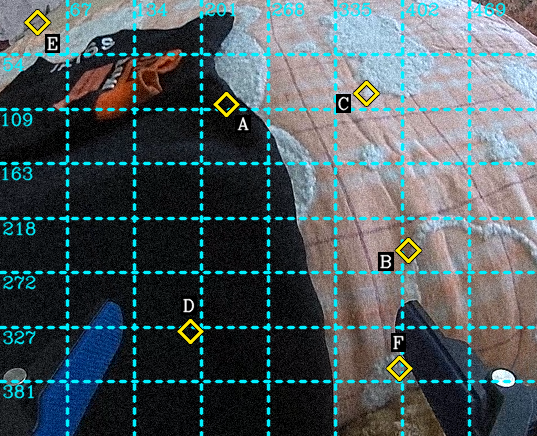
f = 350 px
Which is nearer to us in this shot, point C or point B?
Point B.

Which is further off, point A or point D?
Point A.

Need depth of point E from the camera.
79.1cm.

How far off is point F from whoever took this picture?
14.3cm.

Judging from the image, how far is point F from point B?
5.6cm.

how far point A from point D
13.9cm.

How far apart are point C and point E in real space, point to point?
111.5cm.

